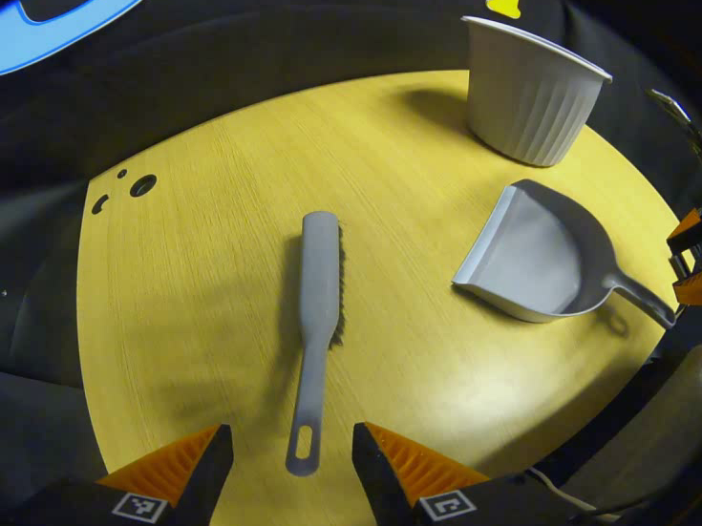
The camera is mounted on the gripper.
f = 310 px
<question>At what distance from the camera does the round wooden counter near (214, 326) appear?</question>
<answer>0.28 meters.</answer>
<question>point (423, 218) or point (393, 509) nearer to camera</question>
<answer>Point (393, 509).</answer>
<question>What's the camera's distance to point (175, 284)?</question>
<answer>0.31 meters.</answer>
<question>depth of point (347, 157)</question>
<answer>0.40 meters.</answer>
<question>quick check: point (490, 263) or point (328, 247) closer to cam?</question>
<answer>Point (328, 247).</answer>
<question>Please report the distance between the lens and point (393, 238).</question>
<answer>0.34 meters.</answer>
